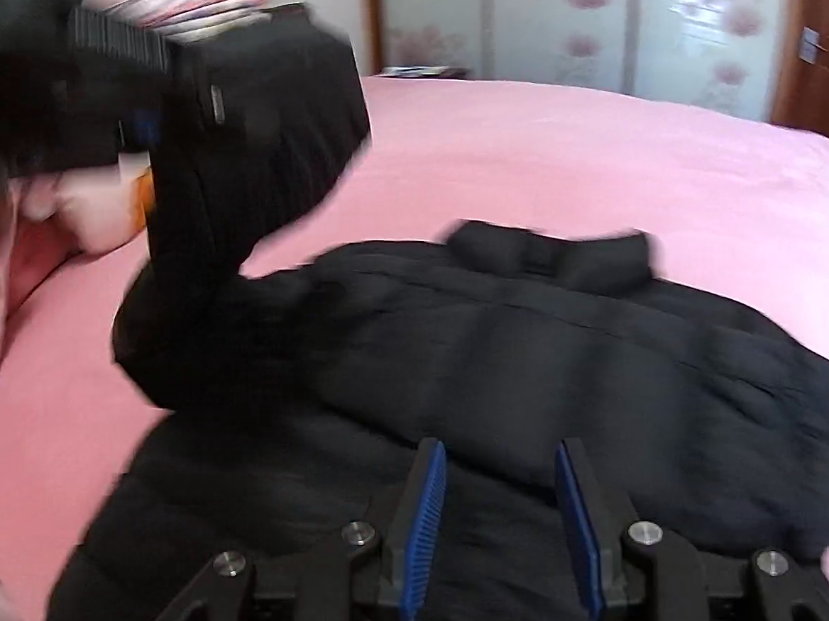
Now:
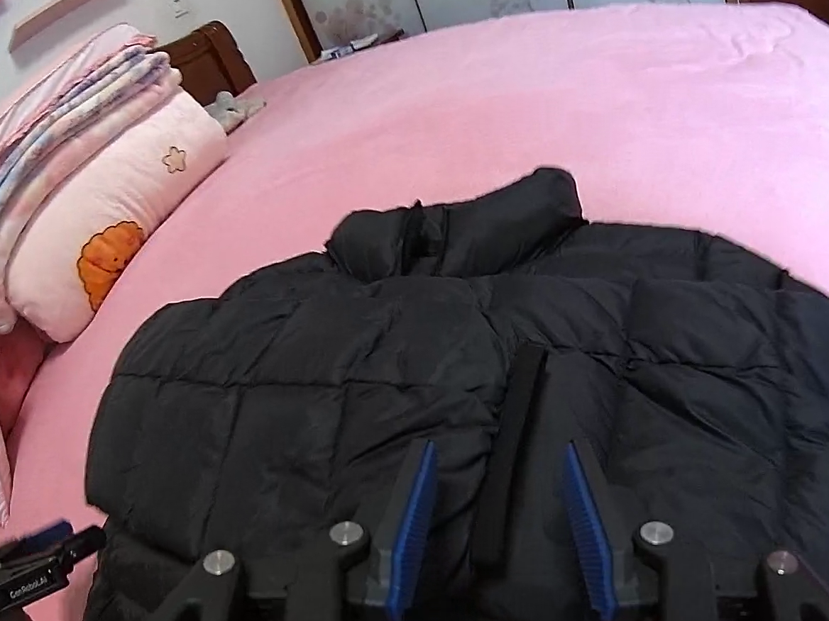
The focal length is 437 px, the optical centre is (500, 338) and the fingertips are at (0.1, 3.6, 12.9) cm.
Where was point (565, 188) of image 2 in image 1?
[653, 250]
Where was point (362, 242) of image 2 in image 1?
[485, 246]
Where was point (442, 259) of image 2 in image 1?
[553, 277]
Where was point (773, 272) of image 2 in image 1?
[790, 339]
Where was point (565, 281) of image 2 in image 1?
[654, 312]
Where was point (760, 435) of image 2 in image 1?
[784, 429]
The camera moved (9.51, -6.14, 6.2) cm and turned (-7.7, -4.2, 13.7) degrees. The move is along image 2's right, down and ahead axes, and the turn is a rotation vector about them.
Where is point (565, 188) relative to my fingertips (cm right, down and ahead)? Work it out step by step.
Same point in image 1: (653, 250)
Lens distortion: too large to triangulate
Estimated depth ≈ 29.2 cm
Right of the camera ≈ 4.5 cm
Down from the camera ≈ -10.6 cm
Offset = (right, down, depth) - fingertips = (4.5, -10.6, 29.2) - (0.1, 3.6, 12.9) = (4.4, -14.2, 16.3) cm
Is that point where the fingertips would close? no
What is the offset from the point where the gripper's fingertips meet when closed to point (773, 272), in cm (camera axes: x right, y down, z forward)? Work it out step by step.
Same point in image 1: (790, 339)
Lens distortion: too large to triangulate
Estimated depth ≈ 21.6 cm
Right of the camera ≈ 15.8 cm
Down from the camera ≈ -3.8 cm
Offset = (right, down, depth) - fingertips = (15.8, -3.8, 21.6) - (0.1, 3.6, 12.9) = (15.7, -7.4, 8.7) cm
Is that point where the fingertips would close? no
